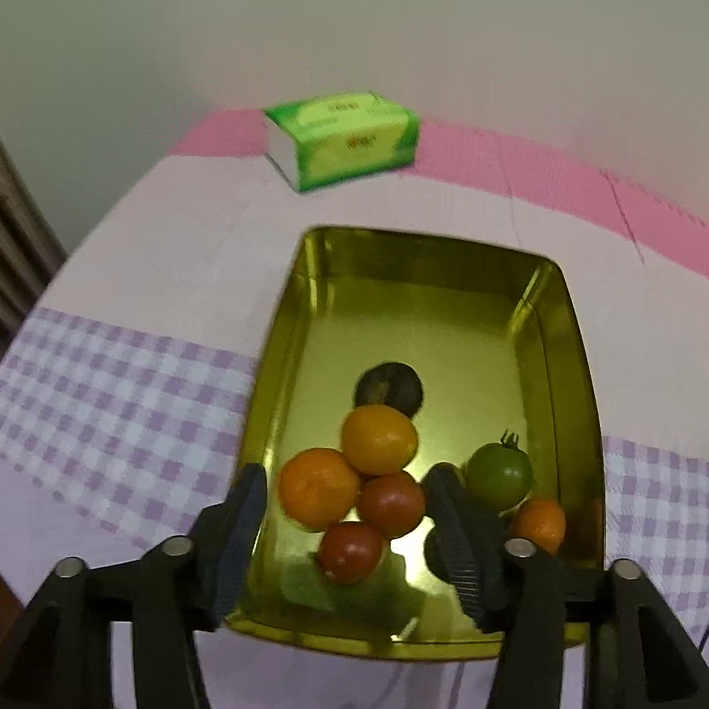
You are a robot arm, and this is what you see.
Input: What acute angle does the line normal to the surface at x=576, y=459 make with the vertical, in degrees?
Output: 90
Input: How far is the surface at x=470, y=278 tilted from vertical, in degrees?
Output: 3
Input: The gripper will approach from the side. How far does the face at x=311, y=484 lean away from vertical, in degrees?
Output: 79
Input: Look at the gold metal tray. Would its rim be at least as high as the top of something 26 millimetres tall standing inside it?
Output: yes
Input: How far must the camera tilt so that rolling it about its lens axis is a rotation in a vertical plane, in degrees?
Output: 58
